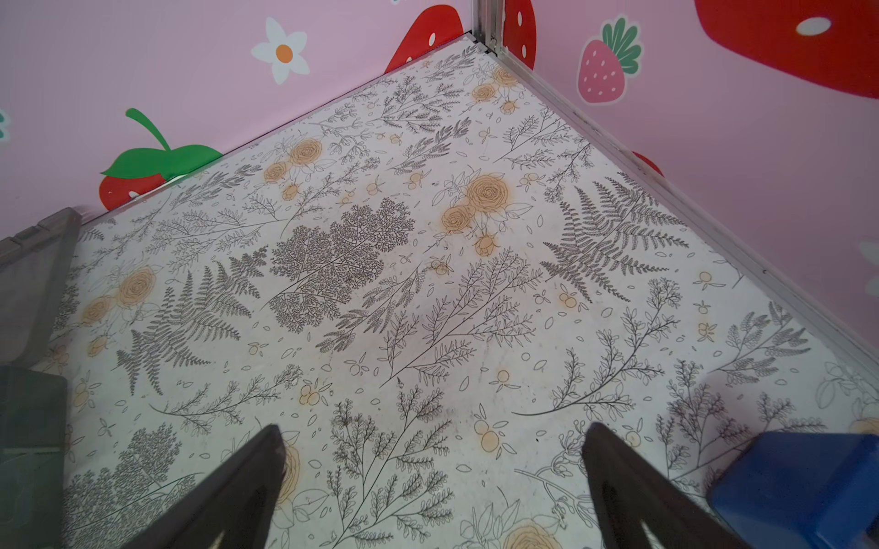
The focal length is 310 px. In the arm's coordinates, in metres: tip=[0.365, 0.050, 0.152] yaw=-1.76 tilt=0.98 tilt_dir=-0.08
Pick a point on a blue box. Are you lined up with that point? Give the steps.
Blue box: at (799, 479)
Where the gripper would land if lowered straight down: (461, 446)
Error right in the image ≈ 0.166 m
Error up in the image ≈ -0.014 m
Image right, in the arm's axes = (cos(yaw), sin(yaw)) = (cos(-1.76), sin(-1.76)) = (-0.188, -0.982)
Image up, in the arm's axes = (-sin(yaw), cos(yaw)) = (0.982, -0.188)
Move = error right × image right + error up × image up = 0.166 × (-0.188, -0.982) + (-0.014) × (0.982, -0.188) = (-0.045, -0.160) m
New position = tip + move = (0.365, 0.050) + (-0.045, -0.160) = (0.320, -0.110) m
Distance to move = √((-0.045)² + (-0.160)²) = 0.166 m
Lined up (within 0.02 m)? 0.166 ≥ 0.02, so no
